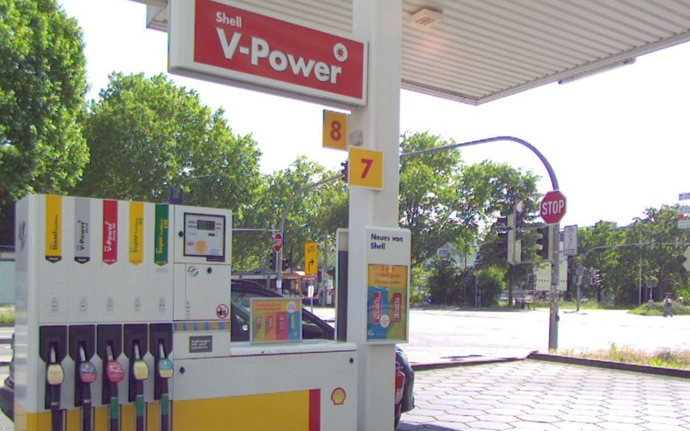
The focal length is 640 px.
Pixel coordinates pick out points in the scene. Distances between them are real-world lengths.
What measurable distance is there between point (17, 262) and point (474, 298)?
223ft

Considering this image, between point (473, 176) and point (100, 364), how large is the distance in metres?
73.5

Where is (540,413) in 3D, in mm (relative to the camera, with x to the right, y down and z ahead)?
(2271, 2238, 7627)

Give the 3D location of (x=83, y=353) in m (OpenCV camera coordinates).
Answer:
(-1.51, 0.76, 3.52)

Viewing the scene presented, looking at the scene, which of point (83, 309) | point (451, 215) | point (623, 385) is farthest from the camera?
point (451, 215)

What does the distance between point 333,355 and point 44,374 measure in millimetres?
2070

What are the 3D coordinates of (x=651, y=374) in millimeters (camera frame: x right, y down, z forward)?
(5354, 2715, 11733)

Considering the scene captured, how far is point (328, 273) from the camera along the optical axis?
202 inches

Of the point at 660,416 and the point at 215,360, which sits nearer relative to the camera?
the point at 215,360

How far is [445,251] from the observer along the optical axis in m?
76.1

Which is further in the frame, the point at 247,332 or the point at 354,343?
the point at 354,343

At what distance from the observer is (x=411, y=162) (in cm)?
6779

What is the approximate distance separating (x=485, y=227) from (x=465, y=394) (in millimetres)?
60303

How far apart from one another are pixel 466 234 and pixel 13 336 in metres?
74.9

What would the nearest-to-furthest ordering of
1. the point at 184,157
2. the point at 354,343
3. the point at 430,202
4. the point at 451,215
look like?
the point at 354,343 → the point at 184,157 → the point at 430,202 → the point at 451,215

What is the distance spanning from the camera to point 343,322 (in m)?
5.11

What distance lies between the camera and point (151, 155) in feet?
169

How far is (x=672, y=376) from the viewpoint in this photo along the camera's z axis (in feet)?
38.2

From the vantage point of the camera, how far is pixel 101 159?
53.3 meters

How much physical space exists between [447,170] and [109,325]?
76490 mm

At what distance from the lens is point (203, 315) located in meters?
4.06

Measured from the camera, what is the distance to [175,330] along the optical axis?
3.90m

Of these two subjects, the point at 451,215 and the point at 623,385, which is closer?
the point at 623,385
